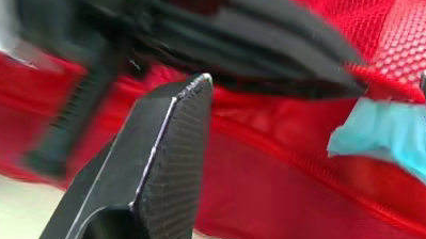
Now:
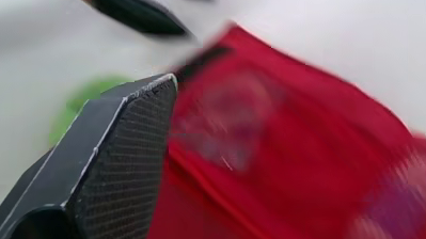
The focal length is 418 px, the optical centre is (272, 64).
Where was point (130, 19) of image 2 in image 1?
moved
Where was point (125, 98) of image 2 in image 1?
on the gripper
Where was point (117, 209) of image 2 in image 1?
on the gripper
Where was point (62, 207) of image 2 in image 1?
on the gripper
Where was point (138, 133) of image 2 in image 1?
on the gripper
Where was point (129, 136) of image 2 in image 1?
on the gripper
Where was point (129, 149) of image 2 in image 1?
on the gripper
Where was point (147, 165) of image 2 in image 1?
on the gripper
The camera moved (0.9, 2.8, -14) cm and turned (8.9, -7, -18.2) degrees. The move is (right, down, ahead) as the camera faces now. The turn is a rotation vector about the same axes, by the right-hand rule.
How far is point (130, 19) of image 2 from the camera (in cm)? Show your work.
Same point in image 1: it moved, so can't triangulate
Depth ≈ 30.9 cm
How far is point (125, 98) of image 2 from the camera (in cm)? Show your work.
Same point in image 1: it moves with the camera, so can't triangulate
Depth ≈ 7.7 cm
